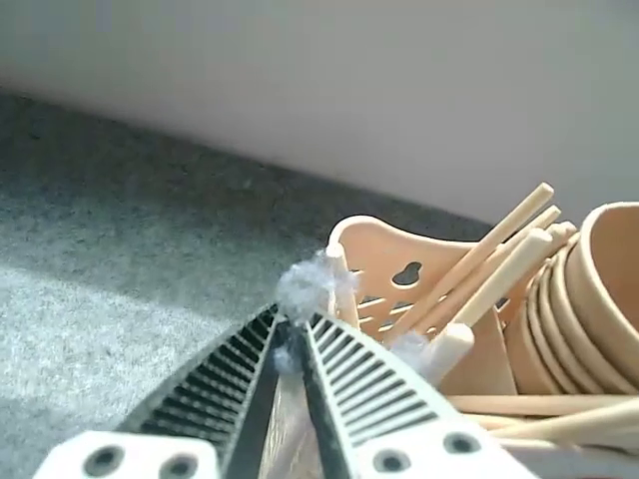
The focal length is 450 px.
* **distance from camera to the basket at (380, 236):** 17.6 cm
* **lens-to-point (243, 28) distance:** 34.4 cm
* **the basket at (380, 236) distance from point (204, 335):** 17.0 cm
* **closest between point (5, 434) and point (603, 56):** point (5, 434)
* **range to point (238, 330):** 11.4 cm
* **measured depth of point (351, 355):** 10.8 cm
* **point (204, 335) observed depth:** 29.8 cm
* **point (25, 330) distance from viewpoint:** 27.2 cm
